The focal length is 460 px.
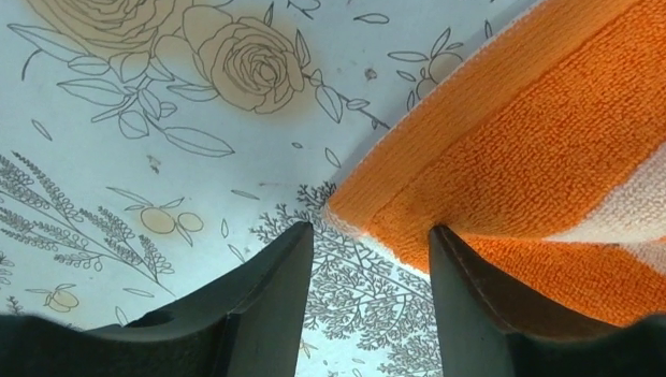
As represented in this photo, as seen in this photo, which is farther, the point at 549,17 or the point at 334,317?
the point at 334,317

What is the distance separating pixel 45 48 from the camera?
0.13 meters

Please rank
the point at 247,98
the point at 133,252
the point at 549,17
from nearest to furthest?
1. the point at 549,17
2. the point at 247,98
3. the point at 133,252

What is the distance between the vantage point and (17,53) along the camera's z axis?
0.13 metres

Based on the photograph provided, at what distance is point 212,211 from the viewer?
0.16 m

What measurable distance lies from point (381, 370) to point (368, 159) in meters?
0.11

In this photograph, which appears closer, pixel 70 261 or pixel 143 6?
pixel 143 6

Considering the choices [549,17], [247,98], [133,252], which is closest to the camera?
[549,17]

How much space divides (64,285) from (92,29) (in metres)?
0.10

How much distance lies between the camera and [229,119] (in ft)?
0.45

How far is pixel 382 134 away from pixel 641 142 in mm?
75

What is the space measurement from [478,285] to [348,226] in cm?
6.9

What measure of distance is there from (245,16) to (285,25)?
0.01 m

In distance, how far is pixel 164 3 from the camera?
4.66 inches

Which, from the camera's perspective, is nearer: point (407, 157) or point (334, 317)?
point (407, 157)

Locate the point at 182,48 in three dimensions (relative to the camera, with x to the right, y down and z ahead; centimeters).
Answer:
(-4.0, -3.7, 12.5)

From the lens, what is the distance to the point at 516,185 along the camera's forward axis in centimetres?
13.6

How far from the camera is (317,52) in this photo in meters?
0.12

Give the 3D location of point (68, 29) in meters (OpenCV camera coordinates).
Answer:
(-0.068, -0.041, 0.125)

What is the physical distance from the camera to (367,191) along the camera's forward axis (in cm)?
14.5

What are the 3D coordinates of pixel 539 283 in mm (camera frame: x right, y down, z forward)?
(70, 32, 151)

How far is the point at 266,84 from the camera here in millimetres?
129

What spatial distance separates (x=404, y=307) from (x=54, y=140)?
13.0 cm
